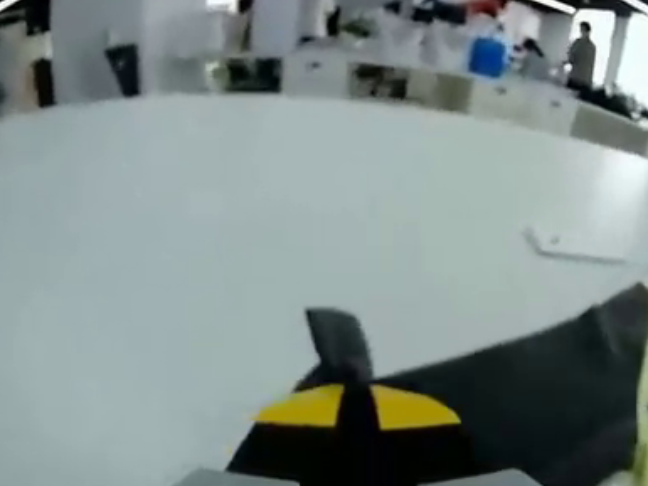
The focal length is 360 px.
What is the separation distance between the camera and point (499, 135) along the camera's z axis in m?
0.704

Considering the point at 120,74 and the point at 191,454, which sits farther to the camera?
the point at 120,74

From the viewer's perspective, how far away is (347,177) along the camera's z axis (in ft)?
1.525

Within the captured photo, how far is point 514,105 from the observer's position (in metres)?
1.917

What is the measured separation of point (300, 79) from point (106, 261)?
6.541 ft

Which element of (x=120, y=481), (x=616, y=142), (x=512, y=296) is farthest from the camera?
(x=616, y=142)

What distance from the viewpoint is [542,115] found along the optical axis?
191.4cm

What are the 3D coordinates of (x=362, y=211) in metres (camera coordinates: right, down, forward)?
(0.042, -0.035, 0.391)

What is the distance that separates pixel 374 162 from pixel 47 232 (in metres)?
0.455

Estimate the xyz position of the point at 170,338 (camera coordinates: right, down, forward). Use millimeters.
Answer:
(-111, 68, 234)

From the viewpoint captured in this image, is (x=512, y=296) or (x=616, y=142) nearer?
(x=512, y=296)

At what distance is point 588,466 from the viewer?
0.135 meters

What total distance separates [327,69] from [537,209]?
73.94 inches

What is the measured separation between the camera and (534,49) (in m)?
3.494

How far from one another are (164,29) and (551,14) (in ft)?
19.933

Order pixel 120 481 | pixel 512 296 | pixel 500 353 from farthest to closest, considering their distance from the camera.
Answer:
pixel 512 296 > pixel 500 353 > pixel 120 481

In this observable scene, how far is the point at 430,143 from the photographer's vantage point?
1.984ft

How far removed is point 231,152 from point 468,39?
208.1cm

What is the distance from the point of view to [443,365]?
0.220 metres

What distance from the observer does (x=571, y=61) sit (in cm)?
325.4

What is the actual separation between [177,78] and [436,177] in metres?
2.505

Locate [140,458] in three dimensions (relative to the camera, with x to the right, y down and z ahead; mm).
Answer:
(-107, 122, 158)

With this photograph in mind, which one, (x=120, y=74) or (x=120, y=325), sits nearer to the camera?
(x=120, y=325)
